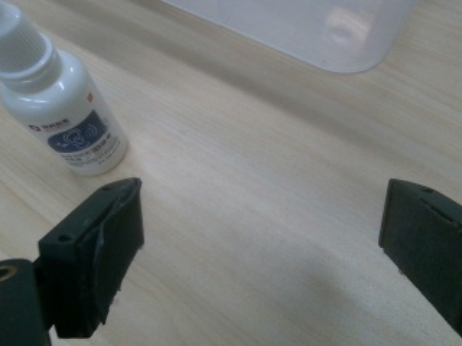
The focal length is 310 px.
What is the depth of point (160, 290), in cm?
12.7
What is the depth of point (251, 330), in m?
0.12
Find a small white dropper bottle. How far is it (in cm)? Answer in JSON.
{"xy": [49, 92], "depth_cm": 10.3}
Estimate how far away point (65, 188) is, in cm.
14.5
